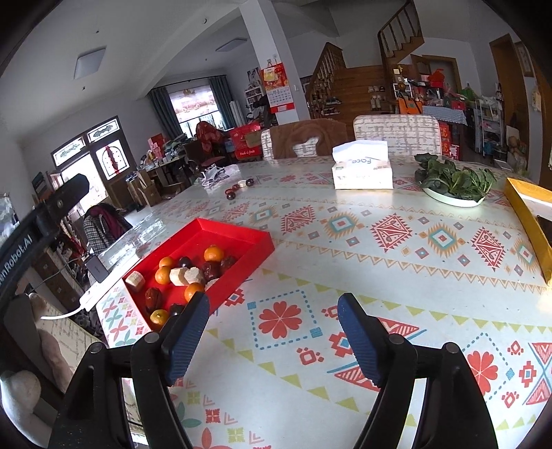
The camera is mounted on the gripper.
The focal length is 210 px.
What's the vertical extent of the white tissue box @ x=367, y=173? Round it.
Its top is 6 cm up.
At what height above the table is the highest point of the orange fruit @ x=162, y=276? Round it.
It reaches 3 cm.
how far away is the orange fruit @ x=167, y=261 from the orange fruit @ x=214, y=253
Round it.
I get 11 cm.
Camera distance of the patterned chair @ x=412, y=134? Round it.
The camera is 69 cm from the patterned chair @ x=412, y=134.
